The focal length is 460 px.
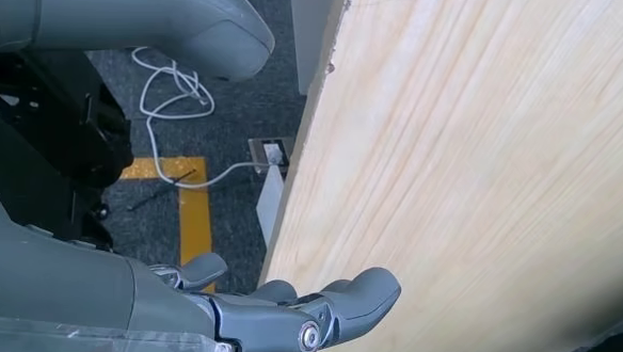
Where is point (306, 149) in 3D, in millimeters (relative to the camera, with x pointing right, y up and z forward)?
(-3, 15, 268)

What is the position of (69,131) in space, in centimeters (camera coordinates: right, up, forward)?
(-23.9, 4.4, 43.5)

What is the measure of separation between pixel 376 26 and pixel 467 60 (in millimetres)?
60

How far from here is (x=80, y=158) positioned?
46.0 centimetres

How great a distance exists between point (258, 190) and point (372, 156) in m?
0.718

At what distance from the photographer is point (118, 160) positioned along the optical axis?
49.0 cm

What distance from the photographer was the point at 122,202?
0.900 m

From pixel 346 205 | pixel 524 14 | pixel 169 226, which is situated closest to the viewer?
pixel 524 14

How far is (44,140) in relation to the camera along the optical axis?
16.98 inches

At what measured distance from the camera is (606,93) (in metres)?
0.290

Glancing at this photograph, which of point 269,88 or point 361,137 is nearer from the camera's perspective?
point 361,137

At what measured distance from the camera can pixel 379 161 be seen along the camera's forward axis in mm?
291

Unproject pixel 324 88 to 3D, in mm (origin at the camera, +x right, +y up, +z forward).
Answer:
(6, 45, 235)

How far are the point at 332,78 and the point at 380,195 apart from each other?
0.378 feet

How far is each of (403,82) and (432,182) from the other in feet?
0.330

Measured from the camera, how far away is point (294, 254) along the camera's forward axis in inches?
13.92

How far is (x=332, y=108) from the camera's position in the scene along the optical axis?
0.247 meters

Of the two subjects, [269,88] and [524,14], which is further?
[269,88]

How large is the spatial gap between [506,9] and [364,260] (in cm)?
22.7

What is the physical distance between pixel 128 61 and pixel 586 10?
1094mm

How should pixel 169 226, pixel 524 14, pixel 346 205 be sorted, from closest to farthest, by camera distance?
pixel 524 14
pixel 346 205
pixel 169 226

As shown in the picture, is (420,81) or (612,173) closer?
(420,81)

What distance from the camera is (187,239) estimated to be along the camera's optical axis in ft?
2.903
